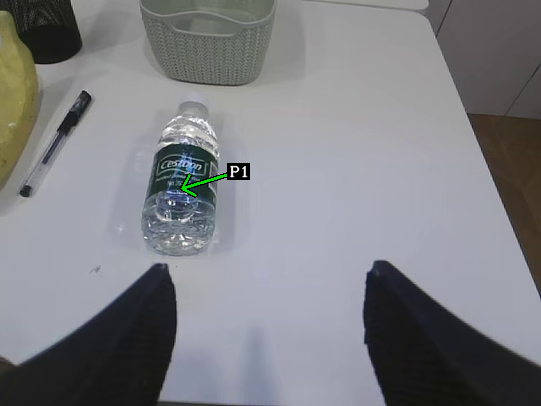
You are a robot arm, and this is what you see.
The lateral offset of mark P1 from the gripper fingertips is 6.7cm left.
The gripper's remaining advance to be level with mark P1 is 21.1cm.
